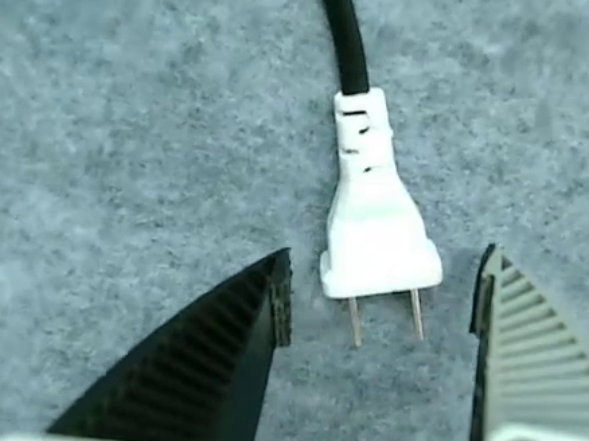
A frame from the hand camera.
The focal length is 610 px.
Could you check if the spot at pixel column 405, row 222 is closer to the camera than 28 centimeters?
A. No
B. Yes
B. Yes
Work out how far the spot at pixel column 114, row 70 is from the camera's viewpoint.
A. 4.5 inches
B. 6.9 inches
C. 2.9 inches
A. 4.5 inches
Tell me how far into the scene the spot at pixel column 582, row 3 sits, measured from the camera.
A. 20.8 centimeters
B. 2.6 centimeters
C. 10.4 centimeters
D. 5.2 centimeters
C. 10.4 centimeters
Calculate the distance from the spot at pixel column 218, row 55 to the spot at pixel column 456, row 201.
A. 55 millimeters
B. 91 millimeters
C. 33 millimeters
A. 55 millimeters
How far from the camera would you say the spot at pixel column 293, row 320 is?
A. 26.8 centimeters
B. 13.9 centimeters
B. 13.9 centimeters
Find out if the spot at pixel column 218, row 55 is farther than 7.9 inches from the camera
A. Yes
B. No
B. No
